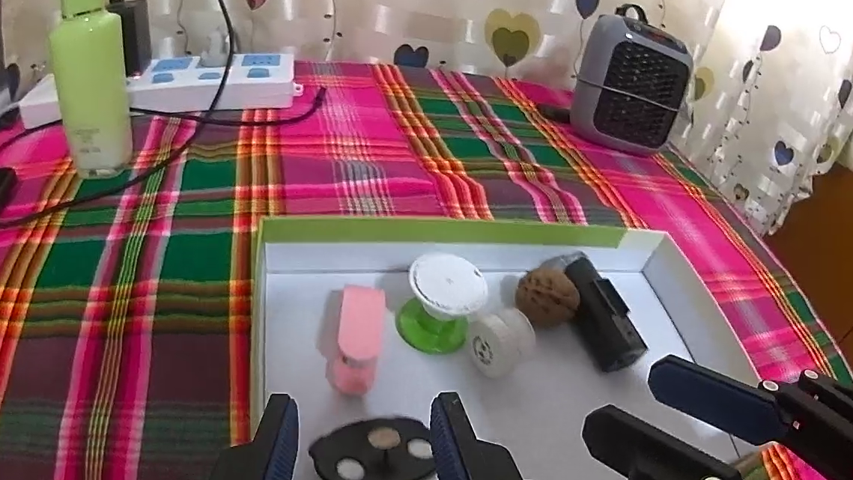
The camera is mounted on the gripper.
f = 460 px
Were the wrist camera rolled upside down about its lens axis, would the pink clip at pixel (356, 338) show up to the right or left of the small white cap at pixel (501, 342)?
right
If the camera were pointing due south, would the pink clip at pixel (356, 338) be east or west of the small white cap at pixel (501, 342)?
east
